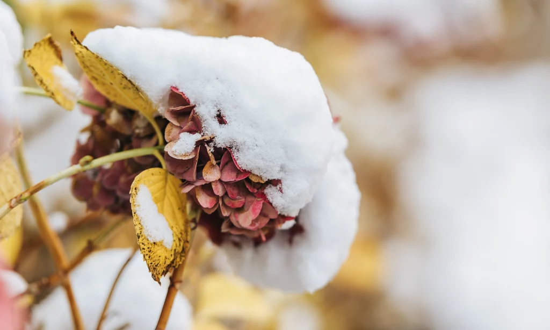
I'm curious how wide the yellow leaf at (160, 220) is. No need to be exact. -> The real-world width of the yellow leaf at (160, 220) is close to 1 inch.
